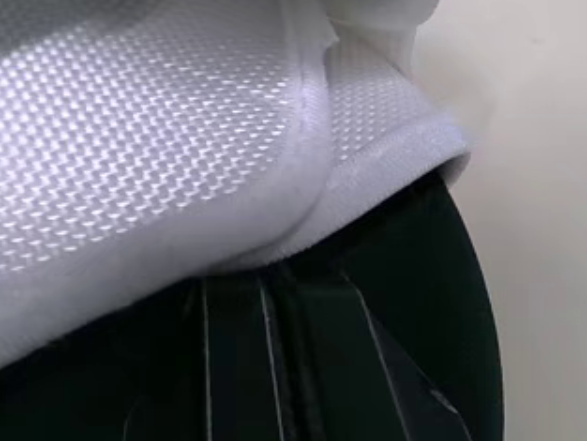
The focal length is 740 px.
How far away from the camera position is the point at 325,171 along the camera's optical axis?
0.086m

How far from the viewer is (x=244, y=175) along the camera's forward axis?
0.259 feet

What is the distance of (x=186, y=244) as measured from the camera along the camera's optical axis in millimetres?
76

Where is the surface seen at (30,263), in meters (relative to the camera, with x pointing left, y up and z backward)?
(0.026, -0.004, -0.071)

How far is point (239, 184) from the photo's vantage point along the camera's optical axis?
3.08 inches

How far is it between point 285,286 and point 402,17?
0.047 meters

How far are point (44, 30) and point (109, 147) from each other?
0.058 ft

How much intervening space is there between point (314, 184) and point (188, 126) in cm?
1.6

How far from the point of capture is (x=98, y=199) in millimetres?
74

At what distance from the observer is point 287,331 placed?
71 millimetres

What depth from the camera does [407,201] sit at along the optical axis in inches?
3.93

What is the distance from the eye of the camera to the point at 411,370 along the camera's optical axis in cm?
7.0

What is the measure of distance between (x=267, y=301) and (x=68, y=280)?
20mm

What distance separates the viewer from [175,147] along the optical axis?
0.078 metres

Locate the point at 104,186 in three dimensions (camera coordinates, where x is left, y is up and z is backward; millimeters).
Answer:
(20, 3, -74)

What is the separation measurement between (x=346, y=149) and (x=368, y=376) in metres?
0.034

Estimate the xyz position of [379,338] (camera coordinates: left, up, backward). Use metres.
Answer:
(-0.008, -0.011, -0.070)
